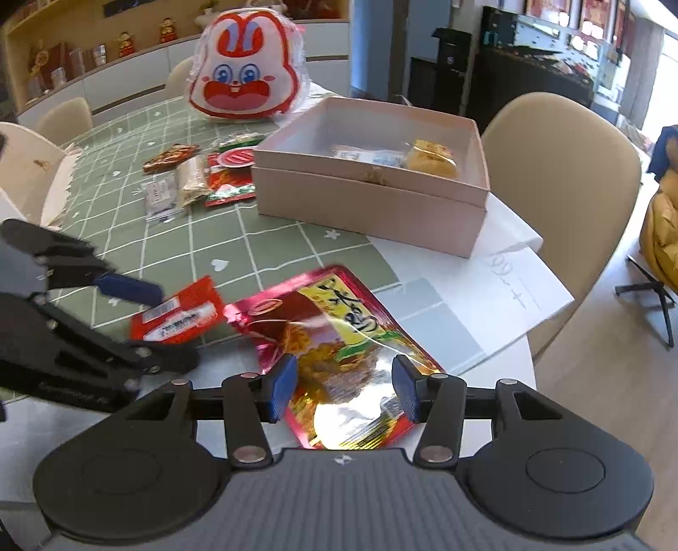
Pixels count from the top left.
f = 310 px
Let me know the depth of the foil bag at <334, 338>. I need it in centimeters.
~18.1 cm
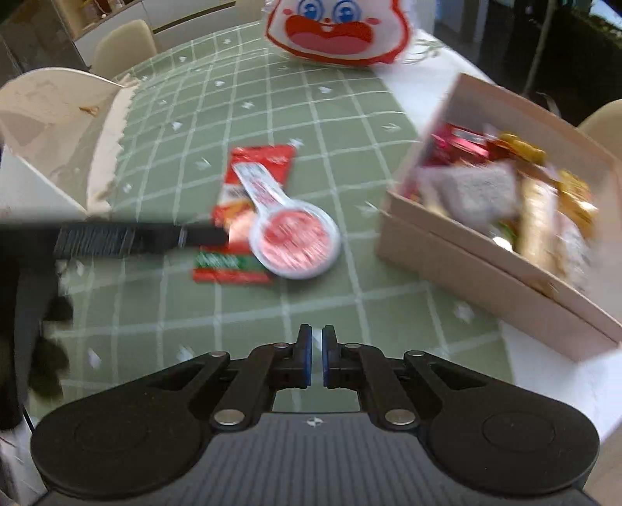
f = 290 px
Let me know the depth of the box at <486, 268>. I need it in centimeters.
~14.4 cm
